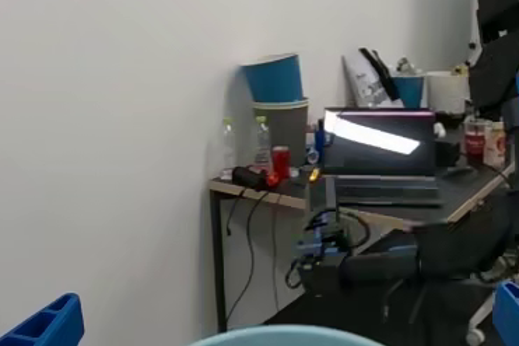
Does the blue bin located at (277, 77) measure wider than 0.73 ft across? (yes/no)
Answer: no
